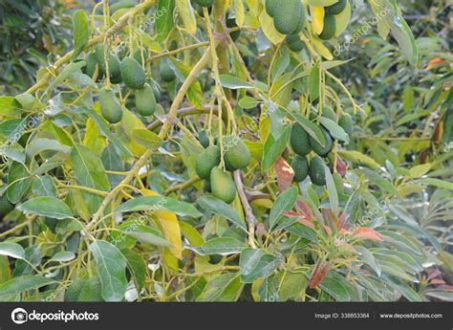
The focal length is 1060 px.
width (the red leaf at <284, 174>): 0.05 metres
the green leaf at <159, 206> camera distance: 2.45 metres
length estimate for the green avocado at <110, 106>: 0.09 metres
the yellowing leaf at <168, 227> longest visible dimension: 0.19 metres
